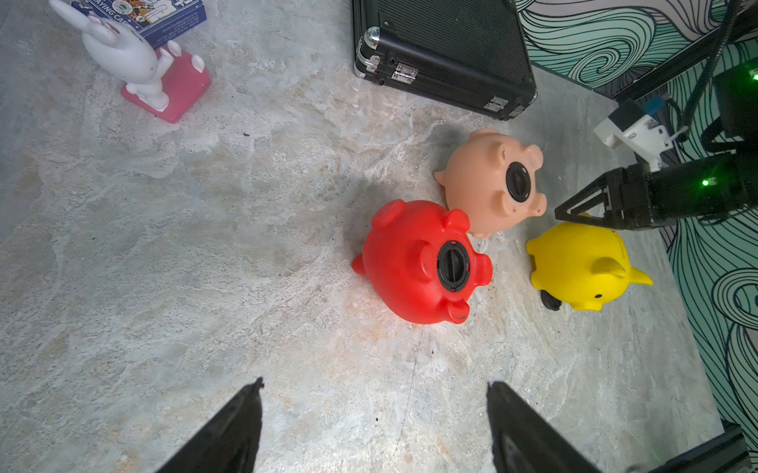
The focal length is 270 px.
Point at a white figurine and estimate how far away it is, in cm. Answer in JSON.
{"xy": [119, 50], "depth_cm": 19.7}
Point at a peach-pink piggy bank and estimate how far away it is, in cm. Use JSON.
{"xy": [488, 176], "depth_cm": 29.3}
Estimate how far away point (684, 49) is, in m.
0.604
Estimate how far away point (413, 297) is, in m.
0.230
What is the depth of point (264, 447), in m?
0.236
